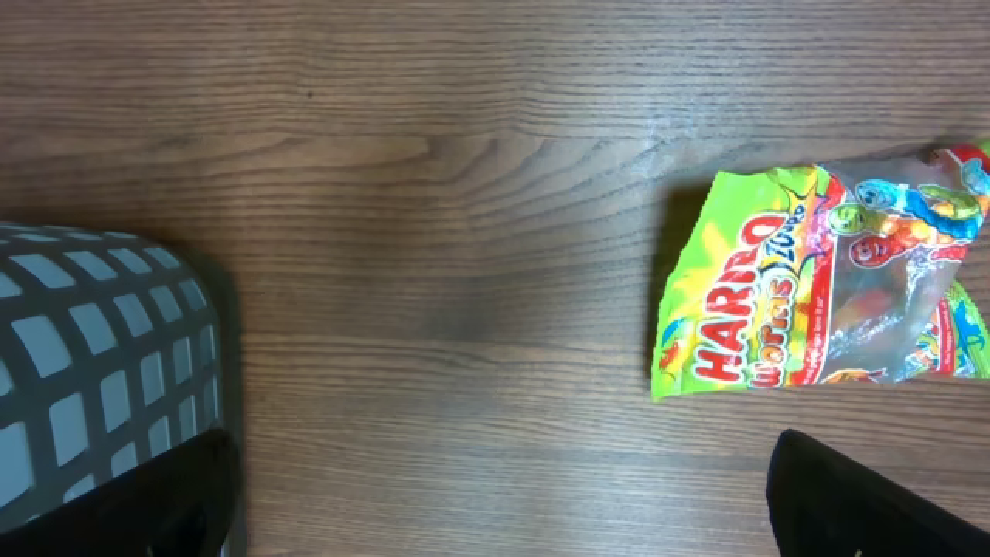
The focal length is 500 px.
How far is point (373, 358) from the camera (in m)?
0.32
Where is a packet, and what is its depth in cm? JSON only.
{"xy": [809, 280], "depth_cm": 26.5}
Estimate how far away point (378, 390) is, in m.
0.33
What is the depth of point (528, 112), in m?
0.28
